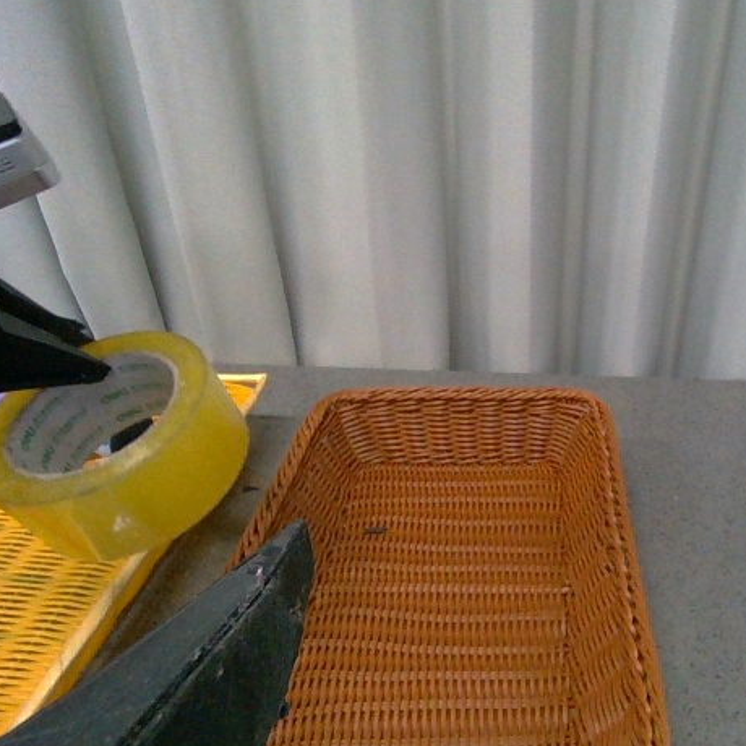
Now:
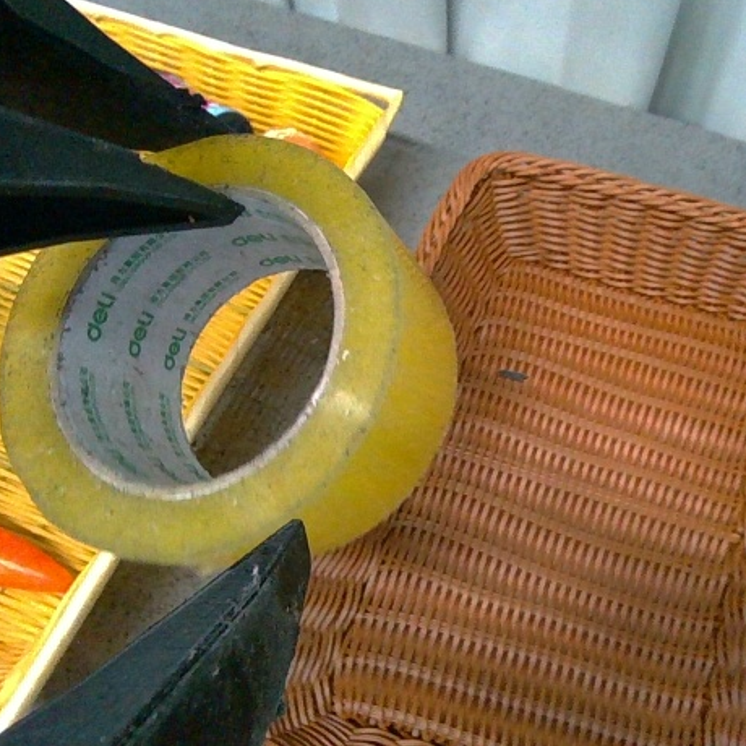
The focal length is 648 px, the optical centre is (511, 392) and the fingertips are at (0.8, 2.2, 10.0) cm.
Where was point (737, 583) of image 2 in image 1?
[574, 616]
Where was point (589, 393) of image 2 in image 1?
[435, 528]
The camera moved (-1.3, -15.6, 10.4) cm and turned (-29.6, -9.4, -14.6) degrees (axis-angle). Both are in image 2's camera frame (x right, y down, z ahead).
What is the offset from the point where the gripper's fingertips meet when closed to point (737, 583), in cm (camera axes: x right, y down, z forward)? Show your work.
In image 1: (574, 616)
Lens distortion: small
With the camera's turn undone = (574, 616) rotated by (29.6, 9.4, 14.6) degrees = (664, 298)
Shift in y = 298 - 583 = -285 px
Pixels from centre = 298 - 392 = -94 px
Depth = (focal length * move down - pixels from centre * move ahead) / shift = (648 * (-15.6) - (-94) * 10.4) / (-285) = (-10108.8 - (-977.6)) / (-285) = -9131.2 / (-285) = 32.0 cm
Right of the camera = (x - centre x) * depth / focal length = (737 - 511) * 32.0 / 648 = 11.2 cm
Down from the camera = (y - centre y) * depth / focal length = (583 - 392) * 32.0 / 648 = 9.4 cm
From the fingertips = (right, down, depth) - fingertips = (11.2, 9.4, 32.0) - (0.8, 2.2, 10.0) = (10.4, 7.2, 22.0) cm
Would the fingertips close on that exact spot? no
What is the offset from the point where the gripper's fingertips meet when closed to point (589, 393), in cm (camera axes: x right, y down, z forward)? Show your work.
In image 1: (435, 528)
Lens distortion: small
With the camera's turn undone = (435, 528) rotated by (29.6, 9.4, 14.6) degrees = (554, 177)
Shift in y = 177 - 393 = -216 px
Pixels from centre = 177 - 392 = -215 px
Depth = (focal length * move down - pixels from centre * move ahead) / shift = (648 * (-15.6) - (-215) * 10.4) / (-216) = (-10108.8 - (-2236)) / (-216) = -7872.8 / (-216) = 36.4 cm
Right of the camera = (x - centre x) * depth / focal length = (589 - 511) * 36.4 / 648 = 4.4 cm
Down from the camera = (y - centre y) * depth / focal length = (393 - 392) * 36.4 / 648 = 0.1 cm
From the fingertips = (right, down, depth) - fingertips = (4.4, 0.1, 36.4) - (0.8, 2.2, 10.0) = (3.6, -2.1, 26.4) cm
Would the fingertips close on that exact spot? no
